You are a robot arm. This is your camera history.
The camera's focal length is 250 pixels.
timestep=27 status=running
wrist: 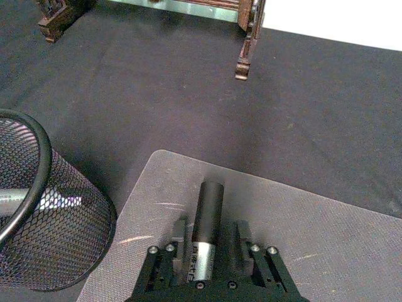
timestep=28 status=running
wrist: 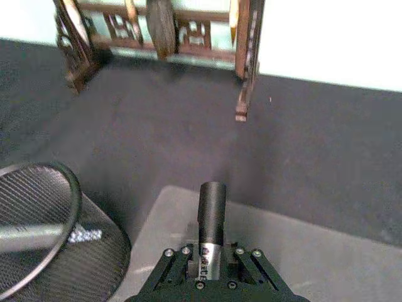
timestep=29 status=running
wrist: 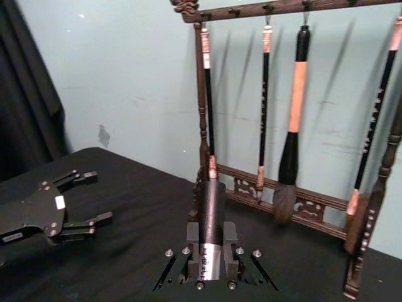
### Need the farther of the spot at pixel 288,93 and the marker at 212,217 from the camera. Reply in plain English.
Ranking the spot at pixel 288,93 and the marker at 212,217 by depth, the farther comes out as the spot at pixel 288,93.

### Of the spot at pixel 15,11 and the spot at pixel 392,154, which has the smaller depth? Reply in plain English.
Between the spot at pixel 15,11 and the spot at pixel 392,154, the lens is nearest to the spot at pixel 392,154.

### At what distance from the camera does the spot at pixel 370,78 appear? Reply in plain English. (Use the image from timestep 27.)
Measured from the camera, the spot at pixel 370,78 is 27.0 centimeters away.

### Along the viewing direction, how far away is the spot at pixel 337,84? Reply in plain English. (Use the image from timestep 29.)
The scene depth at the spot at pixel 337,84 is 31.8 centimeters.

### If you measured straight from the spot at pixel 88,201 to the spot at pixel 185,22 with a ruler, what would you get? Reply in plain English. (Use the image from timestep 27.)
A string stretched from the spot at pixel 88,201 to the spot at pixel 185,22 would measure 27.4 centimeters.

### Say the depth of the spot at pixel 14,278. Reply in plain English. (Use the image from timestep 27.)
The photo places the spot at pixel 14,278 at a depth of 12.6 centimeters.

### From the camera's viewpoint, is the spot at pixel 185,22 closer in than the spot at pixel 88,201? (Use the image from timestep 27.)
No.

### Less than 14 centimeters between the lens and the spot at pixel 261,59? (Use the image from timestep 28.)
No.

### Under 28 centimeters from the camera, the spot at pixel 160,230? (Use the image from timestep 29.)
No.

